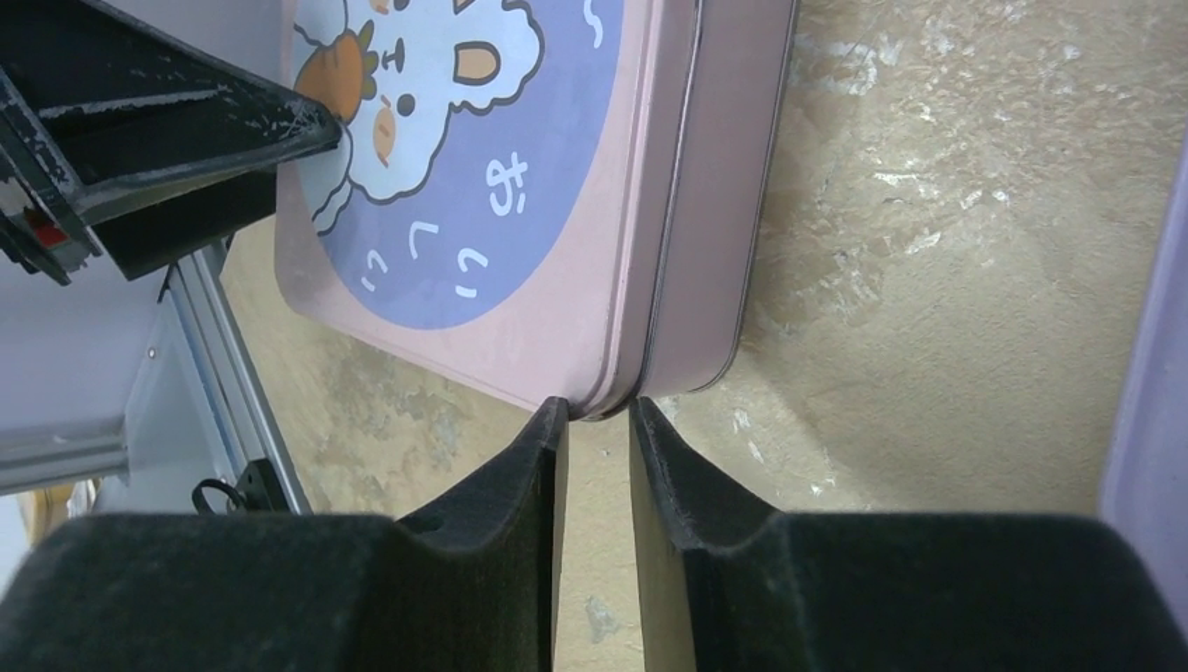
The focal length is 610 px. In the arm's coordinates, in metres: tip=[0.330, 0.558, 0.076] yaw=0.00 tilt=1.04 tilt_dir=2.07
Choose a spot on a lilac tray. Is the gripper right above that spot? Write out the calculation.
Lilac tray: at (1145, 486)
Going straight down, the gripper lands at: (598, 408)
Offset right in the picture ≈ 0.105 m
Offset up in the picture ≈ -0.013 m
Picture right, in the arm's axes = (cos(yaw), sin(yaw)) = (cos(0.00), sin(0.00)) = (1.000, 0.000)
Picture up, in the arm's axes = (-sin(yaw), cos(yaw)) = (0.000, 1.000)
Move = offset right × picture right + offset up × picture up = 0.105 × (1.000, 0.000) + (-0.013) × (0.000, 1.000) = (0.105, -0.013) m
Goal = tip + move = (0.330, 0.558) + (0.105, -0.013) = (0.435, 0.545) m
Distance to move = √(0.105² + (-0.013)²) = 0.106 m
Lined up (within 0.02 m)? 0.106 ≥ 0.02, so no
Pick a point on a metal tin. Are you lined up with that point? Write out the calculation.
Metal tin: at (530, 202)
Going straight down, the gripper lands at: (598, 408)
Offset right in the picture ≈ -0.014 m
Offset up in the picture ≈ 0.051 m
Picture right, in the arm's axes = (cos(yaw), sin(yaw)) = (cos(0.00), sin(0.00)) = (1.000, 0.000)
Picture up, in the arm's axes = (-sin(yaw), cos(yaw)) = (0.000, 1.000)
Move = offset right × picture right + offset up × picture up = -0.014 × (1.000, 0.000) + 0.051 × (0.000, 1.000) = (-0.014, 0.051) m
Goal = tip + move = (0.330, 0.558) + (-0.014, 0.051) = (0.316, 0.609) m
Distance to move = √((-0.014)² + 0.051²) = 0.053 m
Lined up (within 0.02 m)? 0.053 ≥ 0.02, so no
